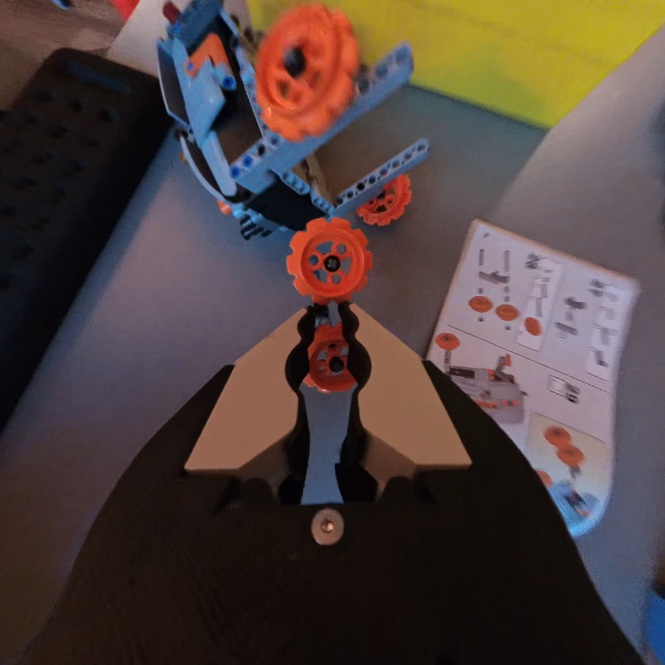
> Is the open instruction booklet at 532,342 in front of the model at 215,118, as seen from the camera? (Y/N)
N
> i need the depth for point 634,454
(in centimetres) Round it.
~19 centimetres
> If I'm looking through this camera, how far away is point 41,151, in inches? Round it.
~8 inches
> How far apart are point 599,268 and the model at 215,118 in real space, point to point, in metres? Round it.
~0.28 metres
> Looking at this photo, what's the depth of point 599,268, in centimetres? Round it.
~21 centimetres
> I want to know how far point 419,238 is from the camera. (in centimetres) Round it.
~21 centimetres
